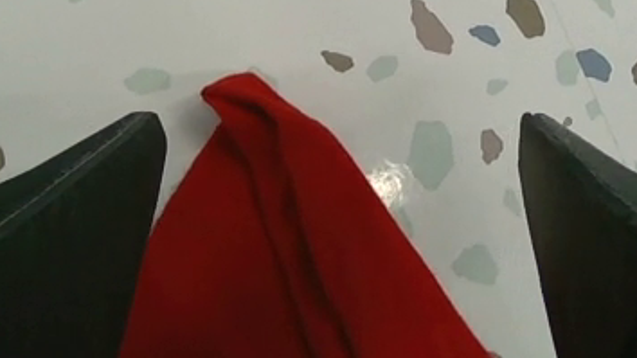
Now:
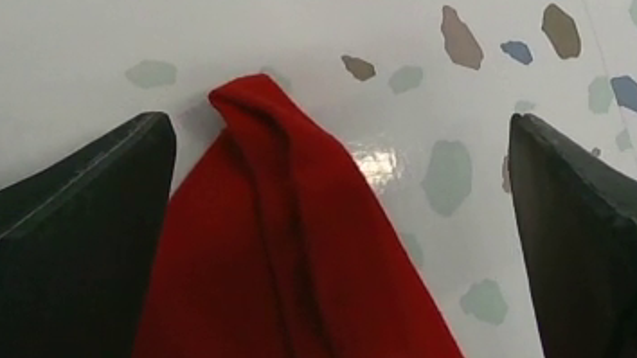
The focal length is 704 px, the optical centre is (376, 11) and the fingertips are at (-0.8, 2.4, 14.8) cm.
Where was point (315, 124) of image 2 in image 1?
[302, 114]
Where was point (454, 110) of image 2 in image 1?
[431, 93]
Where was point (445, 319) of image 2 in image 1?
[440, 284]
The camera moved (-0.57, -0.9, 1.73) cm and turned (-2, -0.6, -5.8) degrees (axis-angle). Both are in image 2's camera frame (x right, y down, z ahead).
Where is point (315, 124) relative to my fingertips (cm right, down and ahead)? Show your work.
In image 1: (302, 114)
Lens distortion: small
Corrected for the turn = (302, 114) rotated by (2, 0.6, 5.8) degrees = (301, 81)
Disparity in y = 81 - 124 = -43 px
Pixels from centre = 81 - 11 = 70 px
Depth = (focal length * move down - pixels from centre * move ahead) / disparity = (704 * (-0.9) - 70 * 1.73) / (-43) = (-633.6 - 121.1) / (-43) = -754.7 / (-43) = 17.6 cm
Right of the camera = (x - centre x) * depth / focal length = (315 - 376) * 17.6 / 704 = -1.5 cm
Down from the camera = (y - centre y) * depth / focal length = (124 - 11) * 17.6 / 704 = 2.8 cm
Offset = (right, down, depth) - fingertips = (-1.5, 2.8, 17.6) - (-0.8, 2.4, 14.8) = (-0.7, 0.4, 2.8) cm
Between the fingers? no
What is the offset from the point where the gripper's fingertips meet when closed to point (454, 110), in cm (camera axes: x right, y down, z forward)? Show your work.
In image 1: (431, 93)
Lens distortion: small
Corrected for the turn = (431, 93) rotated by (2, 0.6, 5.8) degrees = (431, 74)
Disparity in y = 74 - 110 = -36 px
Pixels from centre = 74 - 11 = 63 px
Depth = (focal length * move down - pixels from centre * move ahead) / disparity = (704 * (-0.9) - 63 * 1.73) / (-36) = (-633.6 - 108.99) / (-36) = -742.59 / (-36) = 20.6 cm
Right of the camera = (x - centre x) * depth / focal length = (454 - 376) * 20.6 / 704 = 2.3 cm
Down from the camera = (y - centre y) * depth / focal length = (110 - 11) * 20.6 / 704 = 2.9 cm
Offset = (right, down, depth) - fingertips = (2.3, 2.9, 20.6) - (-0.8, 2.4, 14.8) = (3.1, 0.5, 5.8) cm
Between the fingers? no
